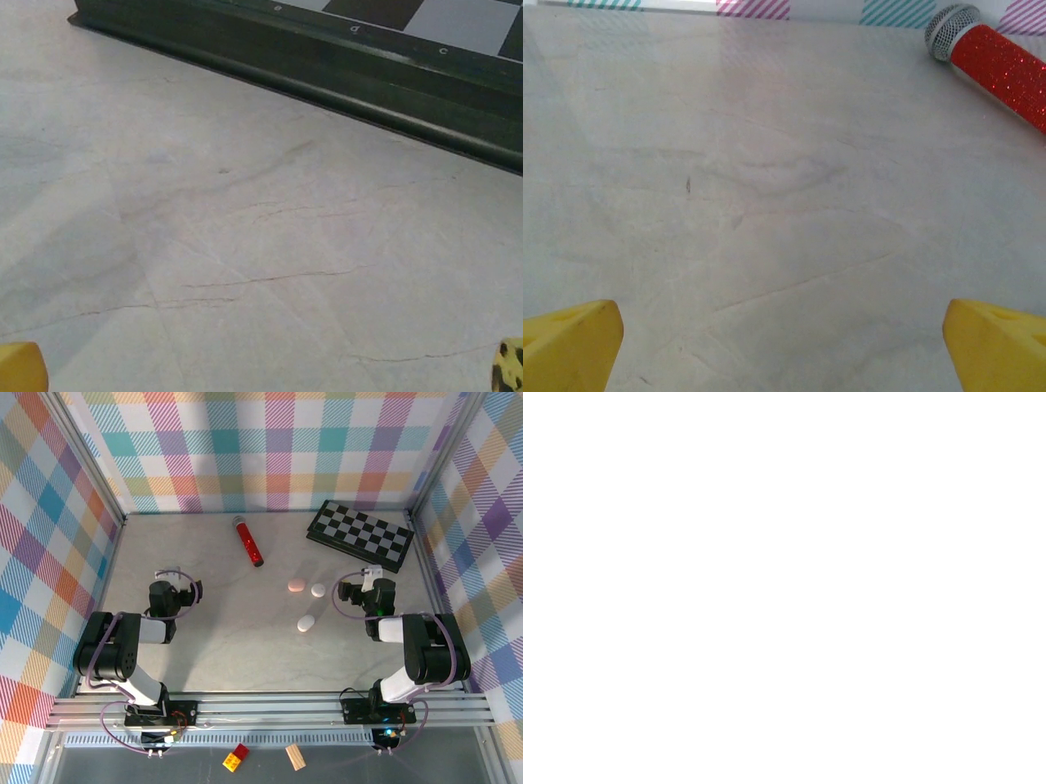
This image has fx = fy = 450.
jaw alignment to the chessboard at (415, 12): 7 cm to the right, 6 cm up
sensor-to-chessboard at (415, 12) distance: 20 cm
